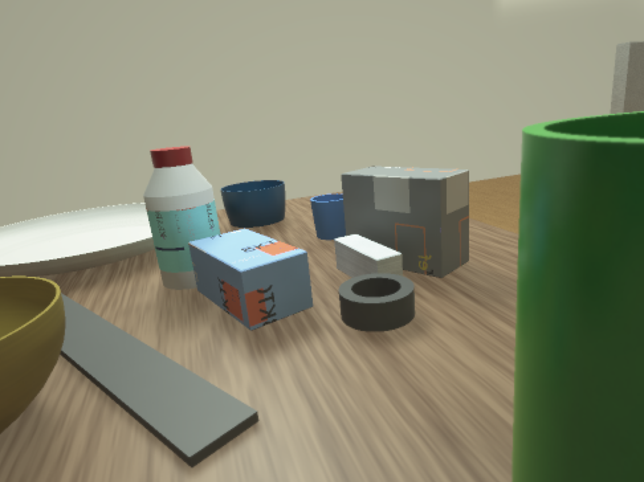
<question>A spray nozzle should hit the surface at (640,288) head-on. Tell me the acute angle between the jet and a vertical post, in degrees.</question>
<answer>90</answer>
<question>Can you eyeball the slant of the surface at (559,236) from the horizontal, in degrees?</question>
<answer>90</answer>
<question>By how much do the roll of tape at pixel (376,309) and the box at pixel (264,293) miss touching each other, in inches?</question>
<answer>0.9</answer>
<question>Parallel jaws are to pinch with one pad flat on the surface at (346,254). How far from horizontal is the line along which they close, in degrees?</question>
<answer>1</answer>
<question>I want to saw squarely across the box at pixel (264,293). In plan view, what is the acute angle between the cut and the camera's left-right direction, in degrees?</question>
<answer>33</answer>
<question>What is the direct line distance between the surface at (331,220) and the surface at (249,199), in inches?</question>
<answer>4.9</answer>
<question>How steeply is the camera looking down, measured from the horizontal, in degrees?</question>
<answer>17</answer>
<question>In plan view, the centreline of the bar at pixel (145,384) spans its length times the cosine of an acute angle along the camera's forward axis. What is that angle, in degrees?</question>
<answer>44</answer>
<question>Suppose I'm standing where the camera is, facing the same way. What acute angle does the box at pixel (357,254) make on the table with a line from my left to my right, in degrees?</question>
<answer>65</answer>
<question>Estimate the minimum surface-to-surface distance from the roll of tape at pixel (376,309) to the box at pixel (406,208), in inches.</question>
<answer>1.9</answer>
